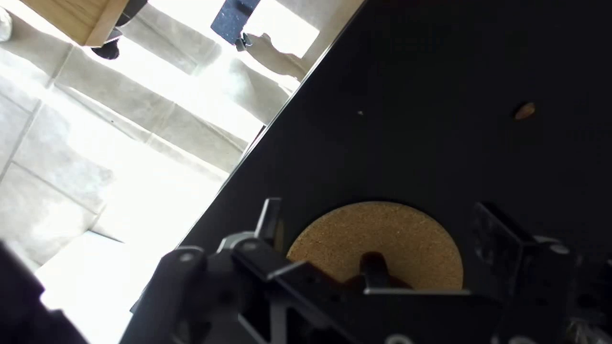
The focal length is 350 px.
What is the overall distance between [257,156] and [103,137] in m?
0.97

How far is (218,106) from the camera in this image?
1.06 m

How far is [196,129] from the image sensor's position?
108.1 centimetres

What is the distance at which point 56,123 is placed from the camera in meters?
1.07

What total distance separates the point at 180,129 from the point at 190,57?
8.65 inches

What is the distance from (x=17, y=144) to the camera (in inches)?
42.99

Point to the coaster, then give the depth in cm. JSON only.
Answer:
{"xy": [396, 230], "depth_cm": 33.0}

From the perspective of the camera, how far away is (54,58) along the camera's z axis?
39.45 inches

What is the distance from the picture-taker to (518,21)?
276 mm

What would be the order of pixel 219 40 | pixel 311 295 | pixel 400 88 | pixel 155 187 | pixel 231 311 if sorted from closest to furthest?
1. pixel 311 295
2. pixel 231 311
3. pixel 400 88
4. pixel 219 40
5. pixel 155 187

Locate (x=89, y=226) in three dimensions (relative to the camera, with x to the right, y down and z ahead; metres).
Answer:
(-0.742, 0.179, 1.189)

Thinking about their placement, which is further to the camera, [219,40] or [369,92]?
[219,40]

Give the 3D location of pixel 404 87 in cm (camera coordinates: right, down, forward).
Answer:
(8.1, -7.2, 29.5)

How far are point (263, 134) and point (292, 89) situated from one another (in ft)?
2.46

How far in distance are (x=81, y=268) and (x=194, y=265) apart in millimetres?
1287

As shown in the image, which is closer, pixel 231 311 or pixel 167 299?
pixel 167 299

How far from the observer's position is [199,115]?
106.5cm

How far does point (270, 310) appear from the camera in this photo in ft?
0.32
